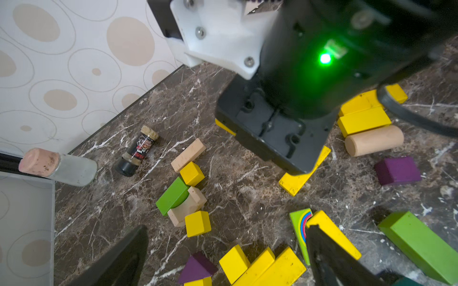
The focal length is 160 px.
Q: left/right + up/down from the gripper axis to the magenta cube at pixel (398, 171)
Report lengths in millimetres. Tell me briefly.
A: You'd move 217 mm right and 35 mm down.
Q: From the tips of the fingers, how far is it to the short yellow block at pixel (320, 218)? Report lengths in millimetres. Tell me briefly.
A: approx 174 mm
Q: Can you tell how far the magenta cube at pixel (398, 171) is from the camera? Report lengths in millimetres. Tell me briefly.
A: About 203 mm from the camera.
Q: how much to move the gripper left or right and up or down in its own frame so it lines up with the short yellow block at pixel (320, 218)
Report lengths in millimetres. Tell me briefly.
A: The gripper should go 122 mm right and 91 mm down.
